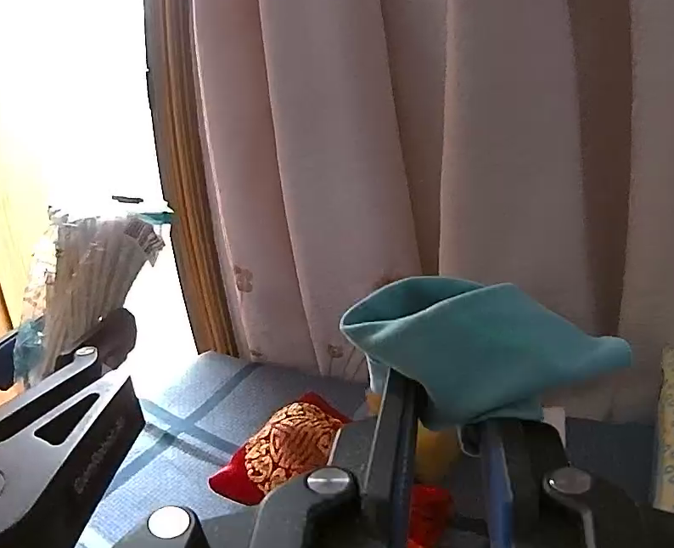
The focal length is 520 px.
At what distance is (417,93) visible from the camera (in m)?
0.260

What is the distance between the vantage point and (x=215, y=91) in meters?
0.289

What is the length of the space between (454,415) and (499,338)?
0.058 feet

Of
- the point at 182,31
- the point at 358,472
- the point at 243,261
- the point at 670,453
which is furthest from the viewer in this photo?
the point at 182,31

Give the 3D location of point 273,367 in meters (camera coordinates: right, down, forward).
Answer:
(-0.048, 0.068, 0.380)

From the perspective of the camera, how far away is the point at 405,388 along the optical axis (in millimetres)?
104

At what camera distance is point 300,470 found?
0.764 feet

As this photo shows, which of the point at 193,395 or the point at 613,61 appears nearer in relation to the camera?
the point at 613,61

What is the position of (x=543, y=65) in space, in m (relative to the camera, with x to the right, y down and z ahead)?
(0.089, -0.093, 0.205)

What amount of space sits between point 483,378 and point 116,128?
0.697 m

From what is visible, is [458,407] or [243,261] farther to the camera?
[243,261]

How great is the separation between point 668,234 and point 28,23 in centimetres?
107.2

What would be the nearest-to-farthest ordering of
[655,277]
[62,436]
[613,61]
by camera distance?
1. [62,436]
2. [613,61]
3. [655,277]

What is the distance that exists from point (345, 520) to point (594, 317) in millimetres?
230

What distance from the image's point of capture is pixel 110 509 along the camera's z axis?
0.827ft

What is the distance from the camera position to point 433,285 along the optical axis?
12.0 cm

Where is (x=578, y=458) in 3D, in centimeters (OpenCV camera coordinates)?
(12.3, 10.0, 24.2)

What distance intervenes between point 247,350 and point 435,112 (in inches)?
10.84

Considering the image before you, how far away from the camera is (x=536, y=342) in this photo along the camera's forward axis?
3.84 inches

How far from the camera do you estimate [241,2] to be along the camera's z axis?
0.259 meters

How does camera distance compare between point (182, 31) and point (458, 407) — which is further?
point (182, 31)

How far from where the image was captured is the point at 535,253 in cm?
24.7

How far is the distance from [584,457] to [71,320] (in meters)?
0.251
